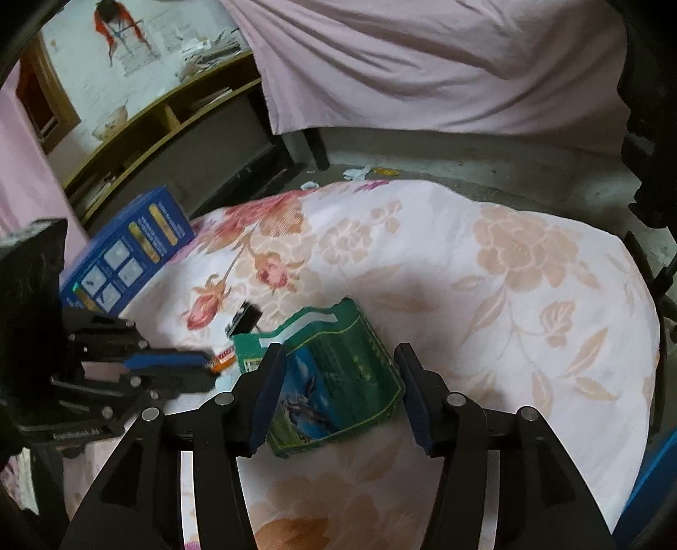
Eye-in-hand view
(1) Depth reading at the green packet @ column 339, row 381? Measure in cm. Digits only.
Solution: 11.1
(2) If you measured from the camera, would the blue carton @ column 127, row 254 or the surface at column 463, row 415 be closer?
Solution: surface at column 463, row 415
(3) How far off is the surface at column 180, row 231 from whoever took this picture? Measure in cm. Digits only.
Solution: 25.7
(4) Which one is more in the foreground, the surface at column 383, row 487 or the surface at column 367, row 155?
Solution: surface at column 383, row 487
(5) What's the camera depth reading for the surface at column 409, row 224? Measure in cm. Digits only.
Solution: 15.0
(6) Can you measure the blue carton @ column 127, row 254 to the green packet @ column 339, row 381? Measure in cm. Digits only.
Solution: 25.3
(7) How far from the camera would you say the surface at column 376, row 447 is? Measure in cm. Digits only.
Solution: 9.4
